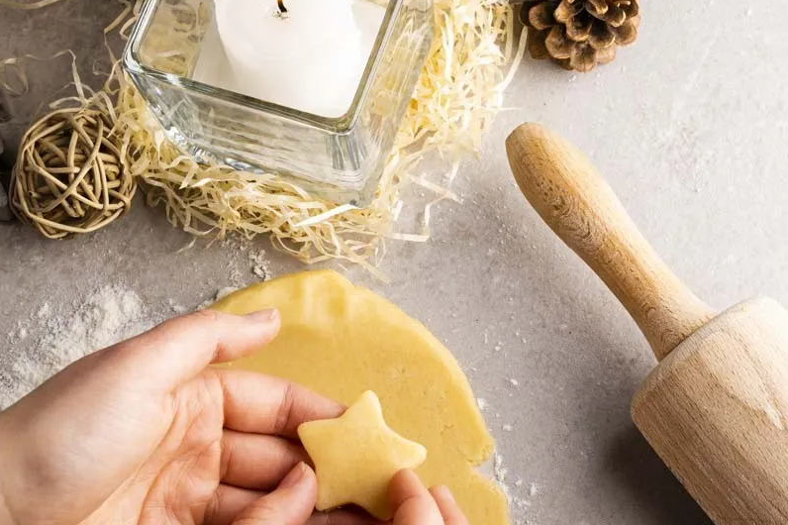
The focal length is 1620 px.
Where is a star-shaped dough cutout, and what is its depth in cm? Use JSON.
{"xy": [357, 457], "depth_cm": 57.3}
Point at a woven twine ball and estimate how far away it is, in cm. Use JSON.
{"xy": [69, 175], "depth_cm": 61.7}
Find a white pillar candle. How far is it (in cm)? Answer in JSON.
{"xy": [291, 29], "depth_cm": 56.9}
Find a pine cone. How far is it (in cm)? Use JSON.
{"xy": [581, 7], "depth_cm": 63.8}
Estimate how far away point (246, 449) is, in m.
0.60
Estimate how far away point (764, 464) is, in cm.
57.0
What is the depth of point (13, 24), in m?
0.67
